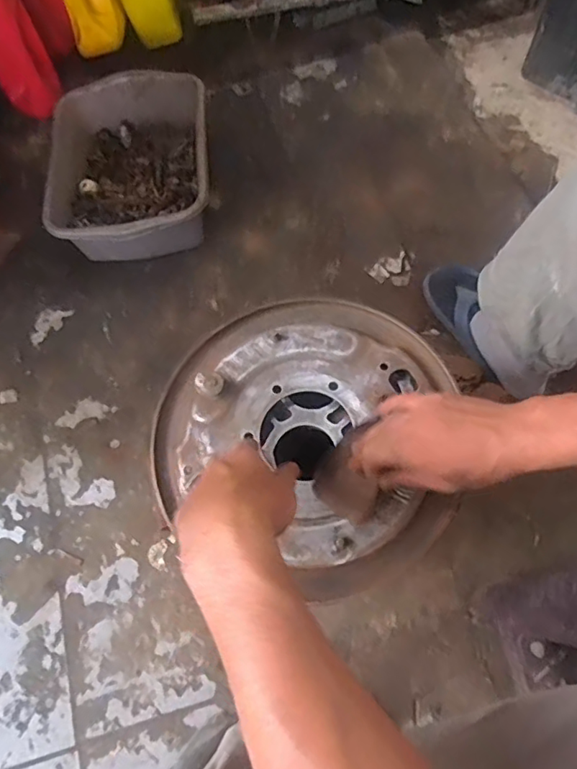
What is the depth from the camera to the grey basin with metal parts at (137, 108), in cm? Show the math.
Opposite edges: (125, 71), (125, 260)
Actual span across the line of sight ≈ 33.0 cm
Span in the image = 260 - 71 = 189 px
Focal length ≈ 560 px
Distance = focal length · actual span / span in the image = 560 · 33.0 / 189 = 97.8 cm
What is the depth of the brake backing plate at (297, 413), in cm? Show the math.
Opposite edges: (156, 499), (459, 499)
Actual span across the line of sight ≈ 30.1 cm
Span in the image = 459 - 156 = 303 px
Distance = focal length · actual span / span in the image = 560 · 30.1 / 303 = 55.6 cm
